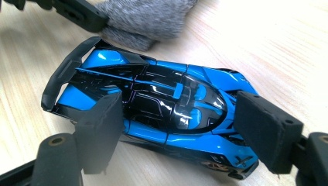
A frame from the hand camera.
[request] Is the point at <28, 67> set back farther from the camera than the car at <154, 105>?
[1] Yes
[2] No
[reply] 1
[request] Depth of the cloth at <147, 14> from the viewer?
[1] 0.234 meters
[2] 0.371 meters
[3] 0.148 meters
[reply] 3
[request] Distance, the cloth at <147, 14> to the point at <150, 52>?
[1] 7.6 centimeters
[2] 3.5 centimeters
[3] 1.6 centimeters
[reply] 2
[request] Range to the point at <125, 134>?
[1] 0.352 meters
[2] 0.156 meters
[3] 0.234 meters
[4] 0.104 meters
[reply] 4
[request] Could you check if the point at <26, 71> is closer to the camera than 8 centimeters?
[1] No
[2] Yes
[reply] 1
